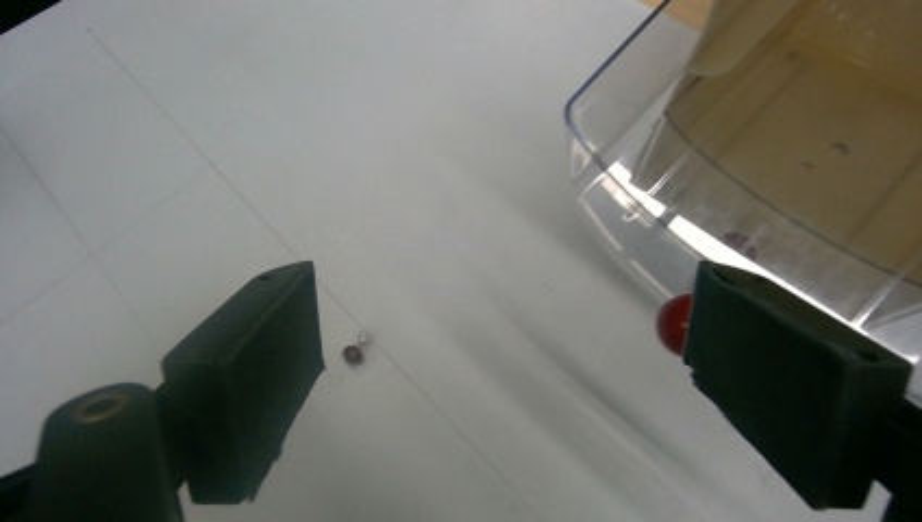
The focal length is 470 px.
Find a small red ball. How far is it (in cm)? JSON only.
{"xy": [677, 320], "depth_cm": 11.3}
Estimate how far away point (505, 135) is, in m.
0.304
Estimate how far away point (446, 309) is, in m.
0.262
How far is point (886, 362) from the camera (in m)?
0.060
